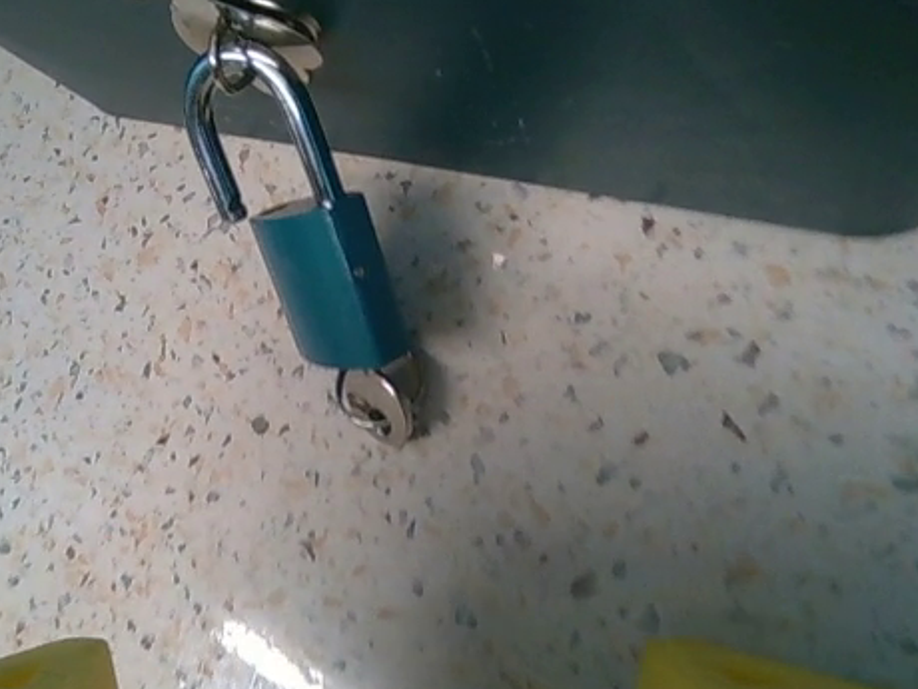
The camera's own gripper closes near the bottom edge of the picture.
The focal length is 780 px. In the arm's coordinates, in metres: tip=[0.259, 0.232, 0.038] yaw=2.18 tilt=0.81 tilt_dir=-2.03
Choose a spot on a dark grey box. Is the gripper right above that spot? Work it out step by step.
Dark grey box: at (619, 62)
Where the gripper would land: (459, 655)
Error right in the image ≈ 0.036 m
Error up in the image ≈ 0.064 m
Image right, in the arm's axes = (cos(yaw), sin(yaw)) = (cos(2.18), sin(2.18)) = (-0.572, 0.820)
Image up, in the arm's axes = (-sin(yaw), cos(yaw)) = (-0.820, -0.572)
Move = error right × image right + error up × image up = 0.036 × (-0.572, 0.820) + 0.064 × (-0.820, -0.572) = (-0.073, -0.007) m
Goal = tip + move = (0.259, 0.232) + (-0.073, -0.007) = (0.186, 0.225) m
Distance to move = √((-0.073)² + (-0.007)²) = 0.073 m
Lined up (within 0.02 m)? 0.073 ≥ 0.02, so no
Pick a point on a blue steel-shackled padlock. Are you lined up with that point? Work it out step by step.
Blue steel-shackled padlock: at (322, 290)
Where the gripper would land: (459, 655)
Error right in the image ≈ -0.009 m
Error up in the image ≈ 0.052 m
Image right, in the arm's axes = (cos(yaw), sin(yaw)) = (cos(2.18), sin(2.18)) = (-0.572, 0.820)
Image up, in the arm's axes = (-sin(yaw), cos(yaw)) = (-0.820, -0.572)
Move = error right × image right + error up × image up = -0.009 × (-0.572, 0.820) + 0.052 × (-0.820, -0.572) = (-0.037, -0.037) m
Goal = tip + move = (0.259, 0.232) + (-0.037, -0.037) = (0.222, 0.195) m
Distance to move = √((-0.037)² + (-0.037)²) = 0.052 m
Lined up (within 0.02 m)? 0.052 ≥ 0.02, so no
